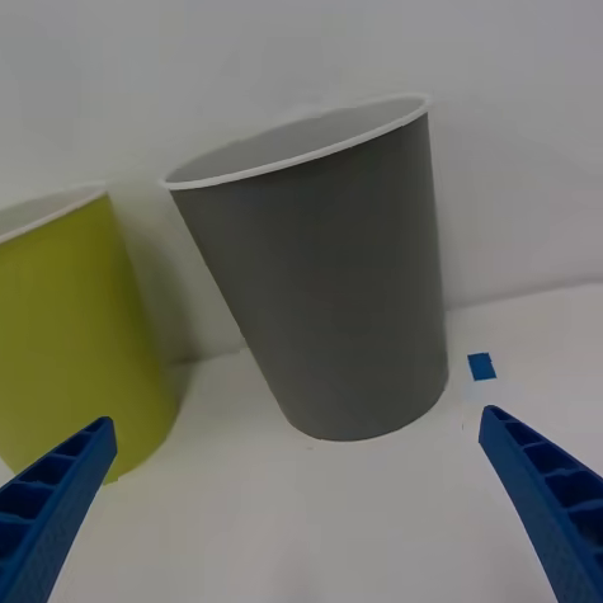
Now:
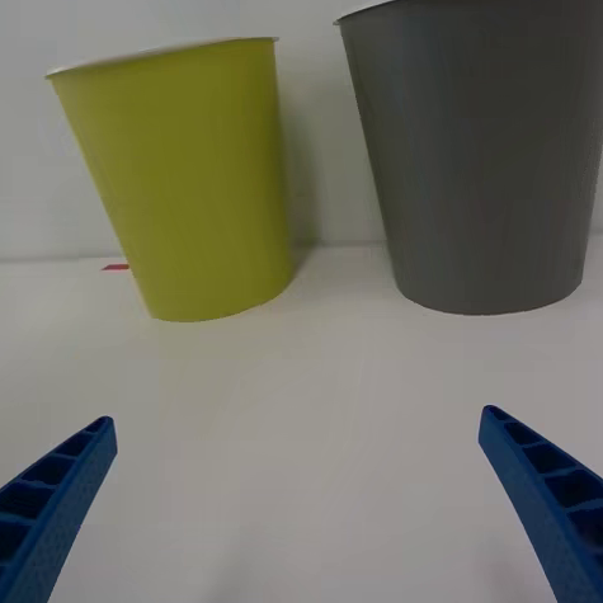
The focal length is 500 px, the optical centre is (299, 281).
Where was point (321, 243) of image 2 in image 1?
[202, 356]
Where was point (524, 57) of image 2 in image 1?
[353, 221]
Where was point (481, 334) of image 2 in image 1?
[369, 465]
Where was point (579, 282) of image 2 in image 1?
[447, 376]
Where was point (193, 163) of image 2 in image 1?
[41, 348]
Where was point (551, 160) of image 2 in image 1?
[398, 298]
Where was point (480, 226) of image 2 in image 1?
[347, 365]
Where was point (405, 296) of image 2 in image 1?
[293, 421]
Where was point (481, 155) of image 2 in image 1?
[334, 306]
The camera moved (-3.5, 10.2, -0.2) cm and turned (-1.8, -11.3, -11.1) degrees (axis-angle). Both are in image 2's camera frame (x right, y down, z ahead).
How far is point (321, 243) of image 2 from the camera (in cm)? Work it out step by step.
Match in image 1: (202, 356)
Lens distortion: small
Corrected for the turn = (202, 356) rotated by (1.8, 11.3, 11.1) degrees = (291, 329)
Parallax in y = 329 - 243 = 86 px
Pixels from centre = 329 - 281 = 48 px
Depth = (focal length × move down - pixels from centre × move ahead) / parallax = (500 × 10.2 - 48 × (-0.2)) / 86 = (5100 - (-9.6)) / 86 = 5109.6 / 86 = 59.4 cm
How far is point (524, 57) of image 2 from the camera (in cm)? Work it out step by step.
Match in image 1: (353, 221)
Lens distortion: small
Corrected for the turn = (353, 221) rotated by (1.8, 11.3, 11.1) degrees = (469, 224)
Parallax in y = 224 - 57 = 167 px
Pixels from centre = 224 - 281 = -57 px
Depth = (focal length × move down - pixels from centre × move ahead) / parallax = (500 × 10.2 - (-57) × (-0.2)) / 167 = (5100 - 11.4) / 167 = 5088.6 / 167 = 30.5 cm
